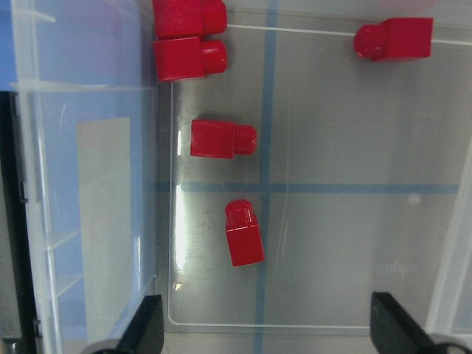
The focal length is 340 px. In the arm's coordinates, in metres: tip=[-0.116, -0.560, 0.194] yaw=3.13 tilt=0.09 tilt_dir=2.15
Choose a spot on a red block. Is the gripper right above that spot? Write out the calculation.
Red block: pixel (243, 235)
Where the gripper would land: (244, 208)
Gap right in the picture ≈ -0.002 m
Gap up in the picture ≈ -0.022 m
Picture right, in the arm's axes = (cos(yaw), sin(yaw)) = (cos(3.13), sin(3.13)) = (-1.000, 0.012)
Picture up, in the arm's axes = (-sin(yaw), cos(yaw)) = (-0.012, -1.000)
Move = gap right × picture right + gap up × picture up = -0.002 × (-1.000, 0.012) + (-0.022) × (-0.012, -1.000) = (0.002, 0.022) m
Goal = tip + move = (-0.116, -0.560) + (0.002, 0.022) = (-0.114, -0.538) m
Length of the move = √(0.002² + 0.022²) = 0.022 m
Lined up (within 0.02 m)? 0.022 ≥ 0.02, so no
